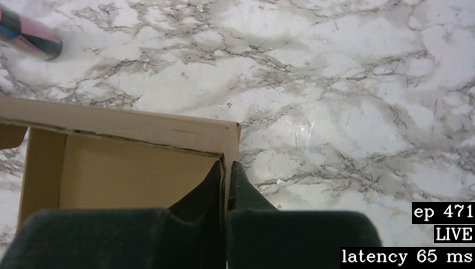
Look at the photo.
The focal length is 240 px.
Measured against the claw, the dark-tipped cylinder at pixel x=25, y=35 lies left.
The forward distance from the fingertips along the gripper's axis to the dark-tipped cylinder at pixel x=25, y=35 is 8in.
